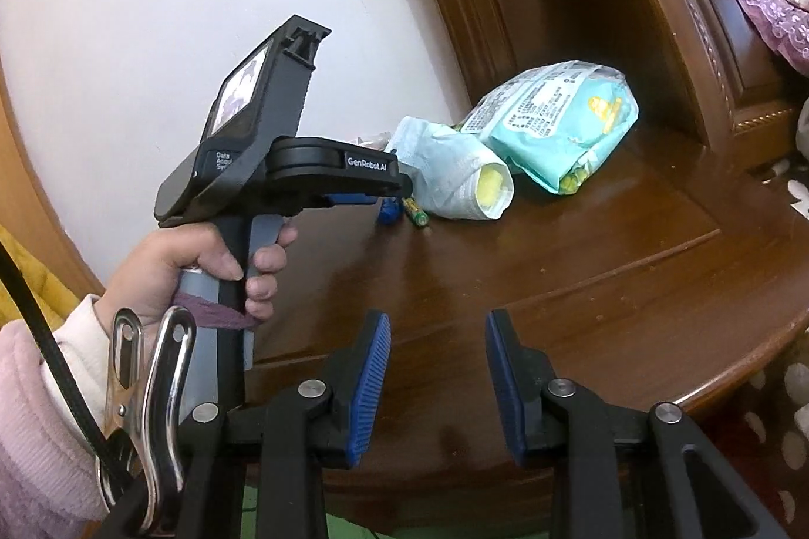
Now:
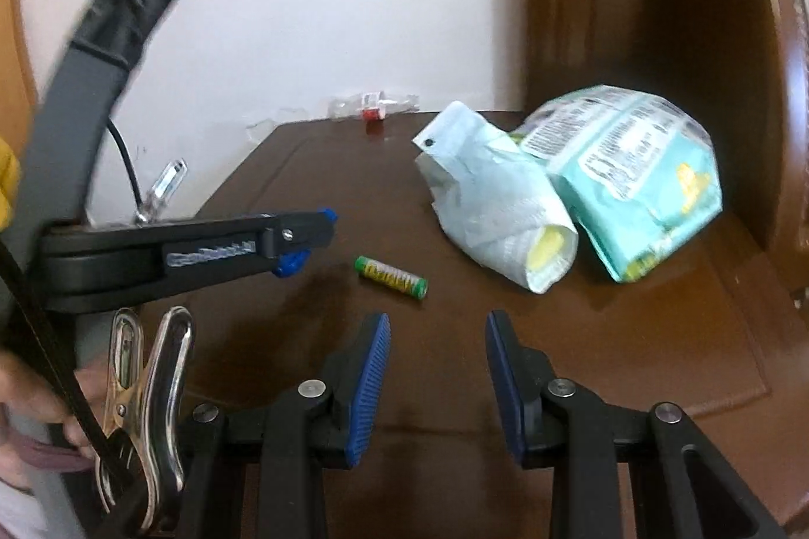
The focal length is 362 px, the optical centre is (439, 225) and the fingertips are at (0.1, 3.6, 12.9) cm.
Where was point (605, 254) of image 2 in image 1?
[540, 178]
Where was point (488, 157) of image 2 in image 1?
[434, 142]
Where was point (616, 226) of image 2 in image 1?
[543, 156]
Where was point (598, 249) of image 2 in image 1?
[533, 176]
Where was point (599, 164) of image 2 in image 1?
[519, 120]
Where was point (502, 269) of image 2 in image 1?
[465, 213]
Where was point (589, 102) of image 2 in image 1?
[511, 84]
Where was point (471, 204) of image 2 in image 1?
[432, 179]
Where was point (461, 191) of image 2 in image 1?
[423, 174]
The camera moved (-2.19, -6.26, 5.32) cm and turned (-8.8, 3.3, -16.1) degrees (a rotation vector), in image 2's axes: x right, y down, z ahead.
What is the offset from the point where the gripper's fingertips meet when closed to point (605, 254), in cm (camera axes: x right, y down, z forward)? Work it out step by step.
Same point in image 1: (540, 178)
Lens distortion: small
Corrected for the turn = (540, 178) rotated by (8.8, -3.3, 16.1) degrees = (537, 150)
Disparity in y = 150 - 254 = -104 px
Pixels from centre = 150 - 225 = -75 px
Depth = (focal length * move down - pixels from centre * move ahead) / disparity = (362 * (-6.26) - (-75) * 5.32) / (-104) = (-2266.12 - (-399)) / (-104) = -1867.12 / (-104) = 18.0 cm
Right of the camera ~ 8.9 cm
Down from the camera ~ 1.5 cm
From the fingertips = (right, down, depth) - fingertips = (8.9, 1.5, 18.0) - (0.1, 3.6, 12.9) = (8.8, -2.1, 5.1) cm
Would the fingertips close on that exact spot? no
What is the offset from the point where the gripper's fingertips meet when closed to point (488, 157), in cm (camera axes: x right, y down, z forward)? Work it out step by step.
Same point in image 1: (434, 142)
Lens distortion: small
Corrected for the turn = (434, 142) rotated by (8.8, -3.3, 16.1) degrees = (445, 81)
Disparity in y = 81 - 157 = -76 px
Pixels from centre = 81 - 225 = -144 px
Depth = (focal length * move down - pixels from centre * move ahead) / disparity = (362 * (-6.26) - (-144) * 5.32) / (-76) = (-2266.12 - (-766.08)) / (-76) = -1500.04 / (-76) = 19.7 cm
Right of the camera = (x - centre x) * depth / focal length = (488 - 439) * 19.7 / 362 = 2.7 cm
Down from the camera = (y - centre y) * depth / focal length = (157 - 225) * 19.7 / 362 = -3.7 cm
From the fingertips = (right, down, depth) - fingertips = (2.7, -3.7, 19.7) - (0.1, 3.6, 12.9) = (2.6, -7.3, 6.8) cm
Would the fingertips close on that exact spot? no
